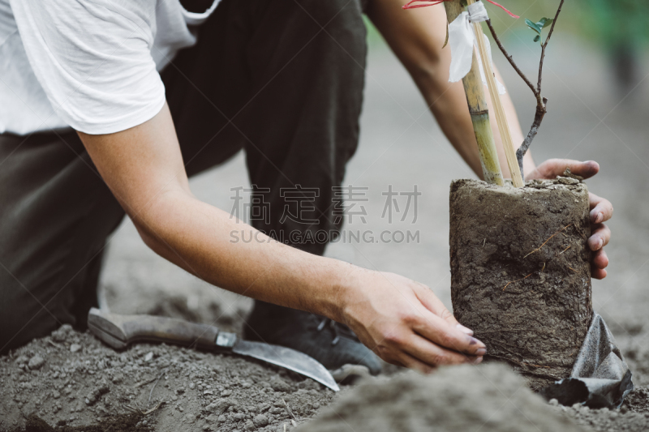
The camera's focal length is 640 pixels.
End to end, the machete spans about twelve inches.
